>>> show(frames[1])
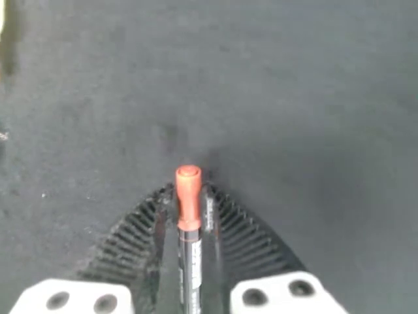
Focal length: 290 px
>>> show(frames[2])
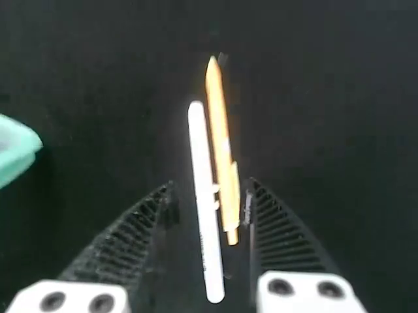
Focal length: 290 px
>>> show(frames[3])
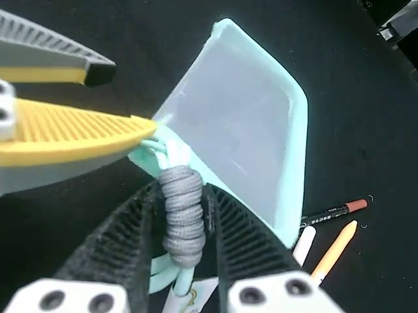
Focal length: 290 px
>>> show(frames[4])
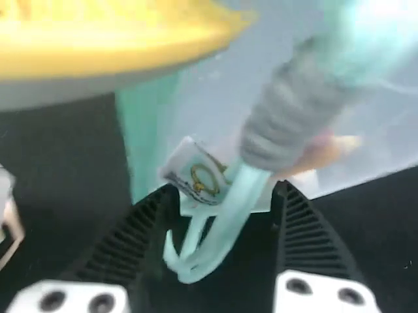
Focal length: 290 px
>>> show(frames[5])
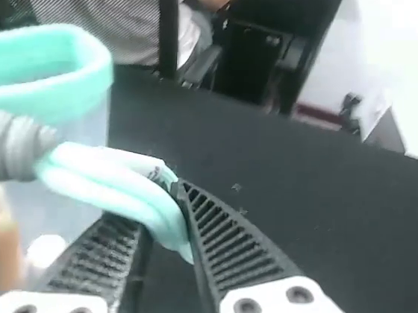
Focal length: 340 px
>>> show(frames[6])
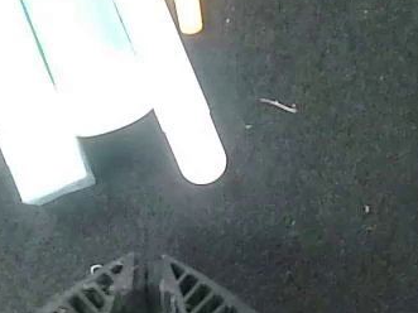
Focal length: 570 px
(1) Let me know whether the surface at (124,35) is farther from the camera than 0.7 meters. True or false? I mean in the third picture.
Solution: false
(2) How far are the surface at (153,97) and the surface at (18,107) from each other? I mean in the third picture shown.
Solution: roughly 0.185 meters
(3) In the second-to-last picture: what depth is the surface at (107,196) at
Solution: roughly 0.102 meters
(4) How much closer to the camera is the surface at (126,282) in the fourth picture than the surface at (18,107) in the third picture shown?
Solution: 0.024 meters
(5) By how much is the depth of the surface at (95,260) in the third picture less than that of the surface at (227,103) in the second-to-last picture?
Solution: 0.380 meters
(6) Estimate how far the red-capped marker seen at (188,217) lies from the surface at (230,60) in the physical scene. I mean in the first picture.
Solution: roughly 0.064 meters
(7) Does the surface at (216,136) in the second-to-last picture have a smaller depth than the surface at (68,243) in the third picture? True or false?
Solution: false
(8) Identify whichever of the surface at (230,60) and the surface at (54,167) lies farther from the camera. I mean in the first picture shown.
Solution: the surface at (54,167)
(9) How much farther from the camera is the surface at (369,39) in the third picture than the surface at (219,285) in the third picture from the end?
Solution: 0.163 meters
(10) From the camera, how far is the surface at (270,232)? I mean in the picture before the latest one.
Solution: roughly 0.325 meters
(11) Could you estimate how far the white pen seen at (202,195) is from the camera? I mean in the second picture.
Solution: roughly 0.214 meters
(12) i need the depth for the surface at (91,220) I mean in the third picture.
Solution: roughly 0.243 meters
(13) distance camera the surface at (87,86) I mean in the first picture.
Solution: roughly 0.111 meters
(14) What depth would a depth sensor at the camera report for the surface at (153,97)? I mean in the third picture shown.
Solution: roughly 0.283 meters
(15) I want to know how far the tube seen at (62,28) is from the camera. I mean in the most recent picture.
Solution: roughly 0.155 meters
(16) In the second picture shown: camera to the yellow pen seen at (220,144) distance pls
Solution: roughly 0.224 meters
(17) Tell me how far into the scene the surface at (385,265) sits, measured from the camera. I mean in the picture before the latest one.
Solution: roughly 0.319 meters
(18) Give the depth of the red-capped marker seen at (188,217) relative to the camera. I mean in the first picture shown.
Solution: roughly 0.122 meters
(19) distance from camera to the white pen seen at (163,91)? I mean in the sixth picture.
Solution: roughly 0.150 meters
